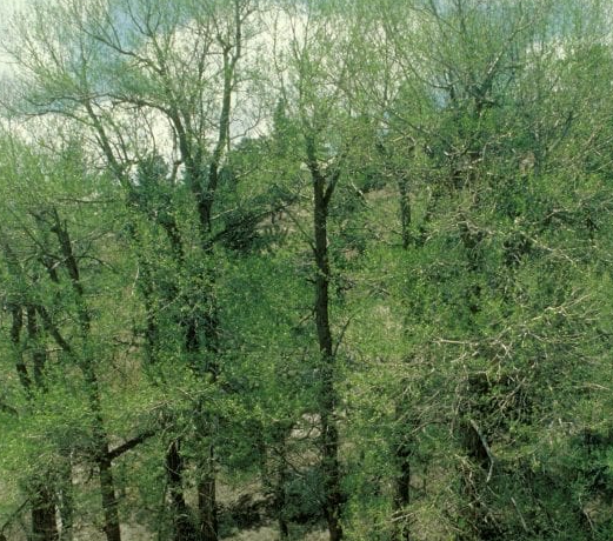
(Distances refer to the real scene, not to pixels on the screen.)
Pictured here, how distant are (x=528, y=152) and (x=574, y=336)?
3.52 m

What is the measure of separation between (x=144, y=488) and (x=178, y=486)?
591 mm

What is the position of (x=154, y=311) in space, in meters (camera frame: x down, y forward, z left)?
(0.67, 12.29, 2.48)

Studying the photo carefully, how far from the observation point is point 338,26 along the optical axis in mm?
12912

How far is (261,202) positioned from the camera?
13.9 metres

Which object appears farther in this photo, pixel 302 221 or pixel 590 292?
pixel 302 221

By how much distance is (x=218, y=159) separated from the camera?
13.7 meters

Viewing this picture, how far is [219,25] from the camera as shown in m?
13.9

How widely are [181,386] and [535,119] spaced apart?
22.4ft

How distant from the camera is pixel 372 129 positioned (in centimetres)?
1189

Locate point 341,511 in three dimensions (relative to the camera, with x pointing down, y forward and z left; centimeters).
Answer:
(366, 1130, -54)

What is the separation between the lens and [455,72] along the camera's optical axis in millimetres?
12114

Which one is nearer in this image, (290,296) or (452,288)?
(452,288)

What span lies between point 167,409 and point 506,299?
5375 mm

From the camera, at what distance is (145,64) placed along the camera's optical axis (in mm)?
13561

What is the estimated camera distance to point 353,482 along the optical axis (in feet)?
36.4

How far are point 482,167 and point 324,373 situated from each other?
155 inches

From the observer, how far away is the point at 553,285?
10274 mm

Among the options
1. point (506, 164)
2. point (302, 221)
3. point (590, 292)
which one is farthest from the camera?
point (302, 221)

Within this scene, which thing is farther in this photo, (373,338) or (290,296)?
(290,296)

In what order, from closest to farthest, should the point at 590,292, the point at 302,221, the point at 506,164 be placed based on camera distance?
the point at 590,292, the point at 506,164, the point at 302,221

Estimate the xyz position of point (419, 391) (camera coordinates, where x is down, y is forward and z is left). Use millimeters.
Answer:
(1609, 10007, -1503)

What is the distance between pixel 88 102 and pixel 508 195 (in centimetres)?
750
